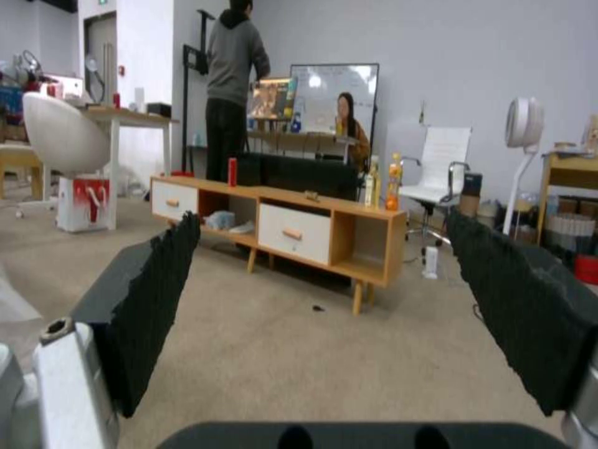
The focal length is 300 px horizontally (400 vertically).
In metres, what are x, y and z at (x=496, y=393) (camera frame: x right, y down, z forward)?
(0.675, 0.431, 1.032)

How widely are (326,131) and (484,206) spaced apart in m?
1.92

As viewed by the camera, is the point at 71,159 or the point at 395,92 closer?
the point at 71,159

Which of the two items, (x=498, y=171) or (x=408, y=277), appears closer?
(x=408, y=277)

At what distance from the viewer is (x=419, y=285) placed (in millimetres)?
1939

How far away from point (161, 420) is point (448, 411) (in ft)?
2.74

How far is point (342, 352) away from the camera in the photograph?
3.866ft

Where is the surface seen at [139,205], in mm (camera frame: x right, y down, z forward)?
(-1824, -168, 3458)

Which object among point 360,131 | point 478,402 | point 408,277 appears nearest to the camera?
point 478,402

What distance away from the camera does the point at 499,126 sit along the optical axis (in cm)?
362.5

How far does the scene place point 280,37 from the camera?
17.191ft

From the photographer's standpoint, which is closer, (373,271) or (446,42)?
(373,271)

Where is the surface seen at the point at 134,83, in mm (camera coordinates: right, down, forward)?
(-2361, -1516, 4334)

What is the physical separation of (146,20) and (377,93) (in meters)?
3.29

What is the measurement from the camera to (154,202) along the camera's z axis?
7.133 ft

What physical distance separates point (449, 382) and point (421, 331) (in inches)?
13.00

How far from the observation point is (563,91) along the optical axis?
3.30 metres

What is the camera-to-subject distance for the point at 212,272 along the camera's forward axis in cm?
181.6

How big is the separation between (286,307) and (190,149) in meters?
3.10

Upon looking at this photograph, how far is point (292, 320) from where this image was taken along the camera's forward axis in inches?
53.89

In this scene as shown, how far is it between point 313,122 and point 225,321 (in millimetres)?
2008

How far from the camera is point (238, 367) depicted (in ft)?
3.39

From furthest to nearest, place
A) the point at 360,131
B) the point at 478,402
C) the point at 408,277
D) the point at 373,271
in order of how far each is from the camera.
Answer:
the point at 360,131
the point at 408,277
the point at 373,271
the point at 478,402
